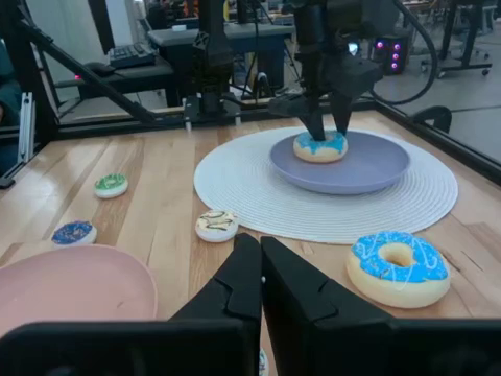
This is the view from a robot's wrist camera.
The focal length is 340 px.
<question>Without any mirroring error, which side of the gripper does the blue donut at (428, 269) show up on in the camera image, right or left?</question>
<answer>right</answer>
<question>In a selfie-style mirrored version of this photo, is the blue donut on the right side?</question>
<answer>no</answer>
